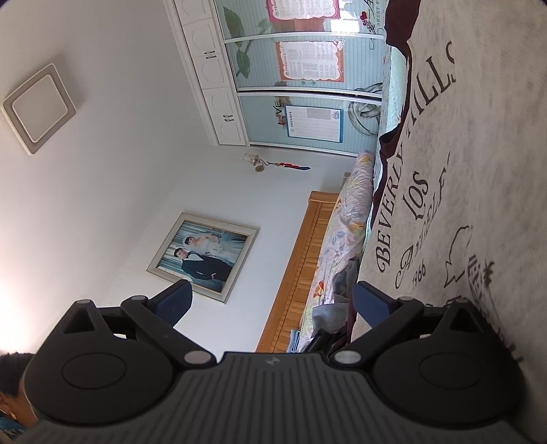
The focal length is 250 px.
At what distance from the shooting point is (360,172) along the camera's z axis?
5.155 feet

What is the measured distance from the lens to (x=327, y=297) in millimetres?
1086

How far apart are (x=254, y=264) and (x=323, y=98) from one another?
174.4cm

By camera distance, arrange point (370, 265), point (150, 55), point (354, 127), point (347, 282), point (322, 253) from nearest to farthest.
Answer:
point (370, 265) < point (347, 282) < point (322, 253) < point (150, 55) < point (354, 127)

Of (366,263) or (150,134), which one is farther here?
(150,134)

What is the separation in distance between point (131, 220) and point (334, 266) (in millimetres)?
1982

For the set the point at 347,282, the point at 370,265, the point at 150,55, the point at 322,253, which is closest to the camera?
the point at 370,265

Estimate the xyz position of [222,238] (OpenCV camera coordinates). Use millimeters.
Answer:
(-477, 143, 2280)

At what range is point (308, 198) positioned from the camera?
8.015ft

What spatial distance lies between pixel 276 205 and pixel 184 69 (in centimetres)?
185.8

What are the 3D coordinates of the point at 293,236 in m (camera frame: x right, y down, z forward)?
(0.156, 0.119, 2.210)

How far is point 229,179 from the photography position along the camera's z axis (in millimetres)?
2750

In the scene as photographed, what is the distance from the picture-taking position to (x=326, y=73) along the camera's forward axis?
6.917ft

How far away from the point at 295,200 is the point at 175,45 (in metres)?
2.138

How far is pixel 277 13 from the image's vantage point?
172.0 centimetres

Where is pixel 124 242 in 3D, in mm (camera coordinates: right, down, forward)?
(-1463, 193, 2165)

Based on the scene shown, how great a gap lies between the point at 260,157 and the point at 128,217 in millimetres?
1598

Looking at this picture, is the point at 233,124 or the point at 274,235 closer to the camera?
the point at 274,235

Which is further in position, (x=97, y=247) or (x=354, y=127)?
(x=354, y=127)

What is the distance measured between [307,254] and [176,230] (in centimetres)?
131.5

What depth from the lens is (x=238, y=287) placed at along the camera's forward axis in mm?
1970

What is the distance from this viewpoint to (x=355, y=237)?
1.241 m

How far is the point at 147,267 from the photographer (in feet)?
7.053
